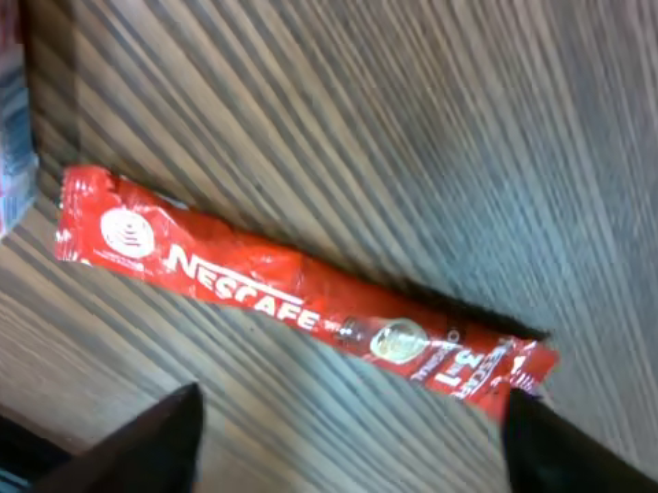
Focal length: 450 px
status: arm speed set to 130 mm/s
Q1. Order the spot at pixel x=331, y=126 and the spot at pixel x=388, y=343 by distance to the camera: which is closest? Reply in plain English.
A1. It's the spot at pixel x=331, y=126.

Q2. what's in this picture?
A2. a red nescafe stick sachet lies on a striped wood-grain surface, with dark gripper fingers at the bottom and part of another package at the left edge.

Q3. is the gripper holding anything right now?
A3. no, nothing

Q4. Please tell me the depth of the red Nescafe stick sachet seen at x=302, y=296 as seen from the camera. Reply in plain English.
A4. That's 13.4 centimetres.

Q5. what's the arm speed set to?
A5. 130 mm/s

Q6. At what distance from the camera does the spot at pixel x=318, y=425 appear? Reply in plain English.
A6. Estimated at 19.3 centimetres.

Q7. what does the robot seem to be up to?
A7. probably reaching to pick up a sachet

